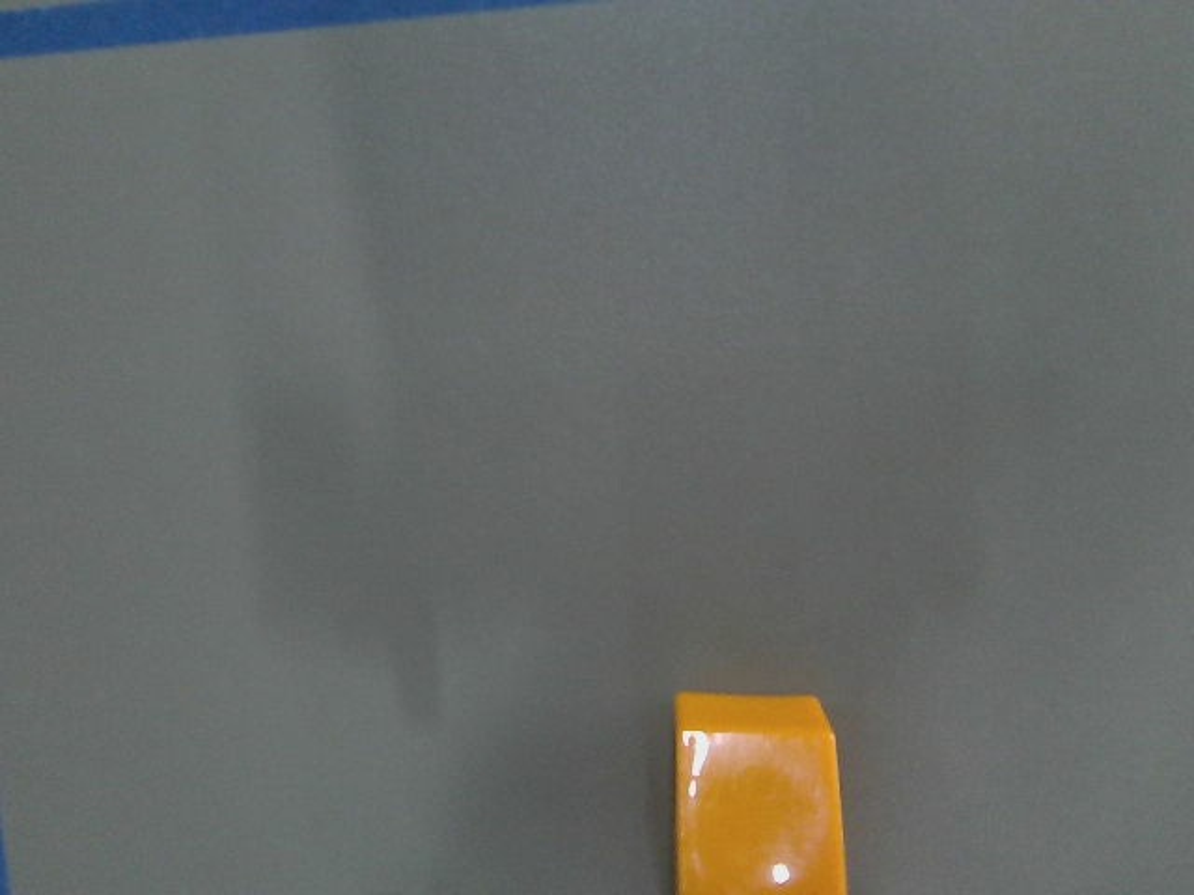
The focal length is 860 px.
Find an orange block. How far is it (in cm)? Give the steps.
Pixel: (756, 756)
Edge pixels: (676, 794), (838, 794)
Span in pixels = 838 - 676 = 162 px
Physical span ≈ 3.1 cm
Depth = focal length * physical span / span in pixels = 860 * 3.1 / 162 = 16.5 cm
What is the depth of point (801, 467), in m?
0.184
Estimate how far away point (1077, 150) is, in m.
0.175
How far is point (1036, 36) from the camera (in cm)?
17.3
